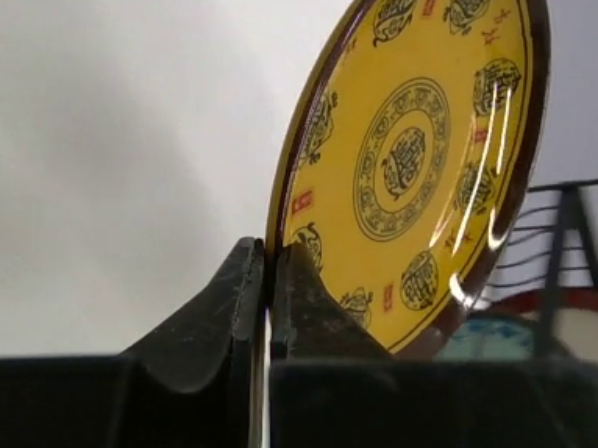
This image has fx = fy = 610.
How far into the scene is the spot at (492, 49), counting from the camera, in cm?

19.8 centimeters

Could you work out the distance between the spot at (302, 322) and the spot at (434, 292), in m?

0.140 meters

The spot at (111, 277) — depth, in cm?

29.0 centimeters

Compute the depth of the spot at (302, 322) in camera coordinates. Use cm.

9.4 centimeters

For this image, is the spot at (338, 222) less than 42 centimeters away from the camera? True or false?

true

